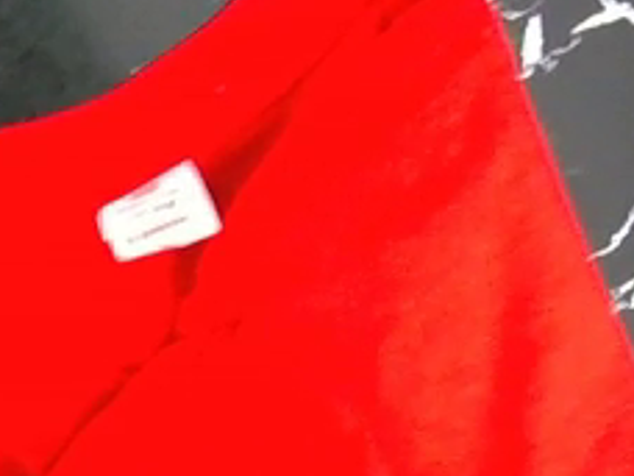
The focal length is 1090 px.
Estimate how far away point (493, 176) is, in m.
0.299
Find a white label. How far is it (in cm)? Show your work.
Position in the image: (165, 215)
Edges: (106, 244), (210, 192)
Apparent size = sqrt((210 - 106)^2 + (244 - 192)^2) = 116 px
Physical size ≈ 3.0 cm
Depth = focal length * physical size / apparent size = 1090 * 3.0 / 116 = 28.2 cm
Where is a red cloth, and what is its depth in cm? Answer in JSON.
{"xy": [387, 374], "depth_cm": 30.3}
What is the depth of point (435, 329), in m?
0.305
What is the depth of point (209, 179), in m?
0.282
